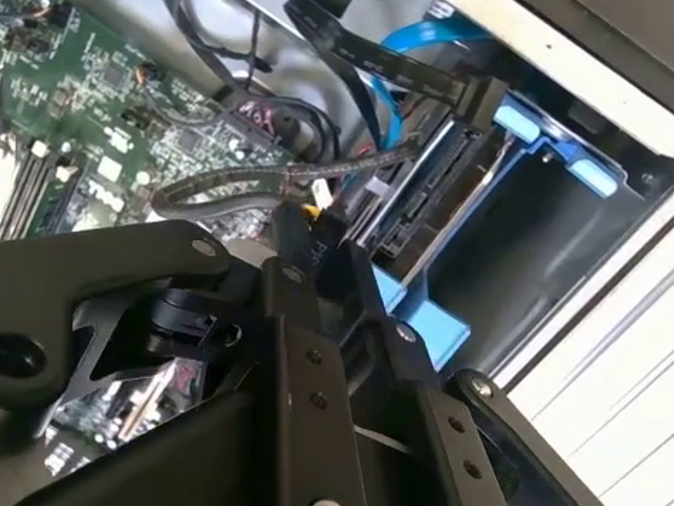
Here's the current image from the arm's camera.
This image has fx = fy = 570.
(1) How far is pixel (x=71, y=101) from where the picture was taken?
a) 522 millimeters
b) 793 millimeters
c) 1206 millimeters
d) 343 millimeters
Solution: d) 343 millimeters
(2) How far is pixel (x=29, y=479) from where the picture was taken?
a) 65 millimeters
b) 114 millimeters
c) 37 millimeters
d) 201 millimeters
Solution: a) 65 millimeters
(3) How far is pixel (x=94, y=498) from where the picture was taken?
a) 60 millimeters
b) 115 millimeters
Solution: a) 60 millimeters
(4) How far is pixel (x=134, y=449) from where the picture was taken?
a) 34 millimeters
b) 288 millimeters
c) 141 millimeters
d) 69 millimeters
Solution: d) 69 millimeters
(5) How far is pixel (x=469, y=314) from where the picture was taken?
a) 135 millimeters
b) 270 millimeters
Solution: b) 270 millimeters
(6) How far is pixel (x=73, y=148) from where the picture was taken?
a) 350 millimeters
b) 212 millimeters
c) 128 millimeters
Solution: a) 350 millimeters
